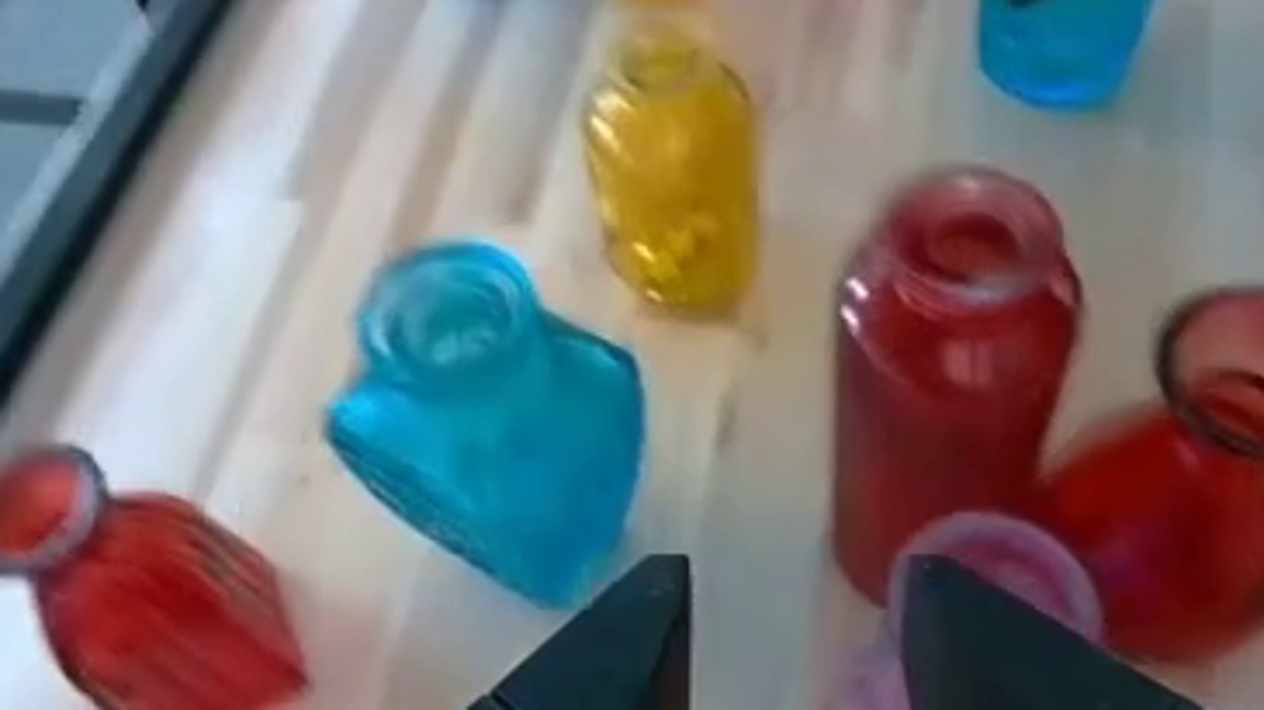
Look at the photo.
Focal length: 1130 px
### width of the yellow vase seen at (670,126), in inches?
approximately 2.3 inches

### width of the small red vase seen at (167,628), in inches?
approximately 2.2 inches

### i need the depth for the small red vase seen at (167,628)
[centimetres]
approximately 31.0 centimetres

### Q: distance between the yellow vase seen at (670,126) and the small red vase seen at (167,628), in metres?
approximately 0.213 metres

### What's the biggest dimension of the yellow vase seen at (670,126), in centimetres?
approximately 10.5 centimetres

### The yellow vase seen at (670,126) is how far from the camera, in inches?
approximately 14.4 inches

